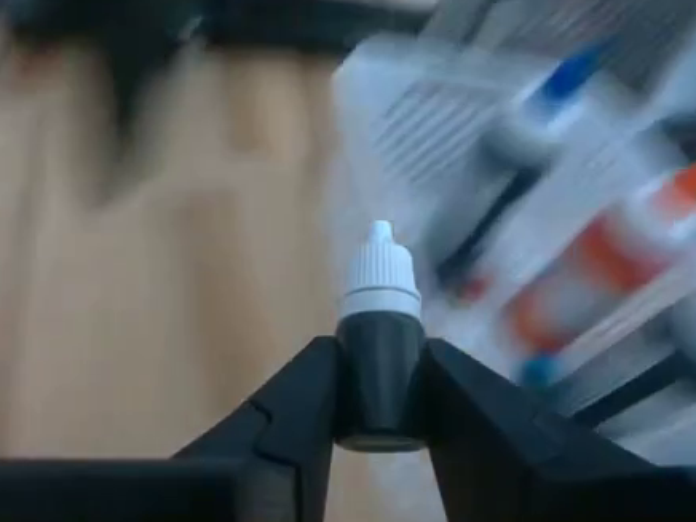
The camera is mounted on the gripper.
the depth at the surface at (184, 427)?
Maybe 7.6 inches.
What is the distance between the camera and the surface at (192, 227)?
Somewhere near 9.8 inches.
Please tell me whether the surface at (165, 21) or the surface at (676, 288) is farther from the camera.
The surface at (165, 21) sits farther back.
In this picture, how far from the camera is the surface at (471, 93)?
I'd estimate 9.8 inches.
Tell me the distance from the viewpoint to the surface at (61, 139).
10.2 inches, roughly.
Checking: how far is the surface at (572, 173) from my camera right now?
Approximately 10.8 inches.
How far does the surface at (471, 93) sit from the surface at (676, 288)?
Roughly 4.9 inches.
